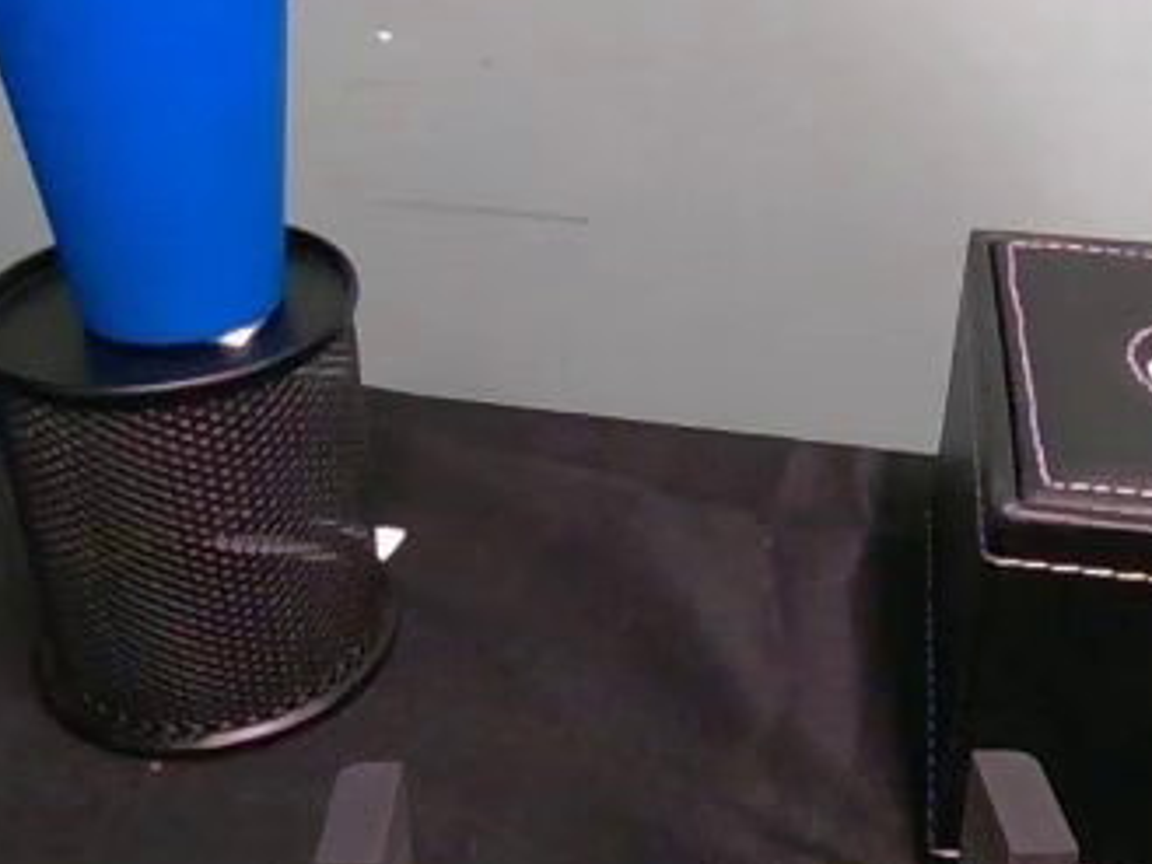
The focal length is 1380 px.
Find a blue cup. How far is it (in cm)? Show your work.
Location: (134, 15)
Edge pixels: (15, 122), (281, 122)
Size in pixels = 281 - 15 = 266 px
Physical size: about 5.0 cm
Depth = focal length * physical size / size in pixels = 1380 * 5.0 / 266 = 25.9 cm
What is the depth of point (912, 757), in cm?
31.1
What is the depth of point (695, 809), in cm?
29.7
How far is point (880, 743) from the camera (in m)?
0.314
